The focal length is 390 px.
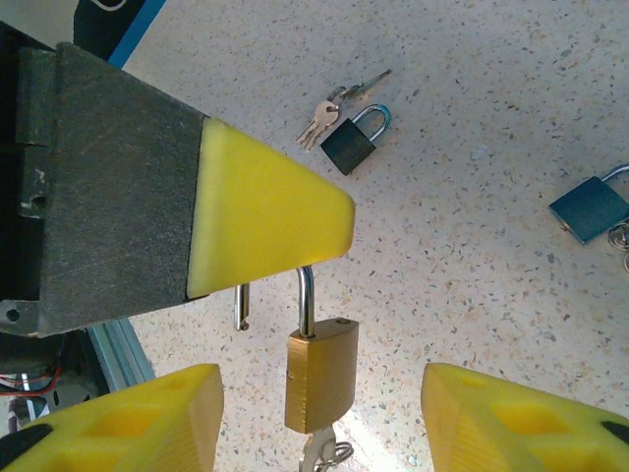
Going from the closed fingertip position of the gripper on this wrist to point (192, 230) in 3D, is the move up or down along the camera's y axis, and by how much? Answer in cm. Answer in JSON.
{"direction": "up", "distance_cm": 3.6}

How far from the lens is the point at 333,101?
0.292 meters

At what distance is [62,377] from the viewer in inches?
14.53

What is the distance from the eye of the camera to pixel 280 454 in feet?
0.789

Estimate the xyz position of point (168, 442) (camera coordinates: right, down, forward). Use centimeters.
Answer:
(-2.4, 3.3, 6.3)

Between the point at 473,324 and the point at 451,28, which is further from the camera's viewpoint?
the point at 451,28

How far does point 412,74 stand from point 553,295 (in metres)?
0.168

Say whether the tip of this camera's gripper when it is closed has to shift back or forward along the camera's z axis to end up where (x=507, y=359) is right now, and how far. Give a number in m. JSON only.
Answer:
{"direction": "forward", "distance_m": 0.098}

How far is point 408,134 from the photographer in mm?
253

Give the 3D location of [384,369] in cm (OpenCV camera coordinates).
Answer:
(4.0, 7.4, 22.1)

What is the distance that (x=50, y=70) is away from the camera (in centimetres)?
7.6

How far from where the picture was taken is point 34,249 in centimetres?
8.2

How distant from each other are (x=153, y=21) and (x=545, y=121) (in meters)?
0.478

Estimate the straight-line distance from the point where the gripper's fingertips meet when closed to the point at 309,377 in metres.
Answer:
0.006

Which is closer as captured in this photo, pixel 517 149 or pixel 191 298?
pixel 191 298

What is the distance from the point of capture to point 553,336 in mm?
184

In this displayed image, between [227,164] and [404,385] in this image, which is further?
[404,385]

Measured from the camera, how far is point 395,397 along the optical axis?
21.4 centimetres

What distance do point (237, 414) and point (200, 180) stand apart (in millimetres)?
236

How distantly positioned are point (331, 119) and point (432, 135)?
79 millimetres

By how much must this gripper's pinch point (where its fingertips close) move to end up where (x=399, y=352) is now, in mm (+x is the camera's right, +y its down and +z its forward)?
(46, 30, 127)

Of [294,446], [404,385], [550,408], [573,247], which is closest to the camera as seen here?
[550,408]

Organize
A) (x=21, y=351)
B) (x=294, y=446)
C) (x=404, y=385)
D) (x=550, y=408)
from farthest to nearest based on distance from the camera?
(x=21, y=351), (x=294, y=446), (x=404, y=385), (x=550, y=408)

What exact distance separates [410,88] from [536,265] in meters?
0.142

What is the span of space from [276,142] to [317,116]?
42 millimetres

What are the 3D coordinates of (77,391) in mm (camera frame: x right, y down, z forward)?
(-224, 142, 357)

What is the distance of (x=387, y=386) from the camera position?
21.8cm
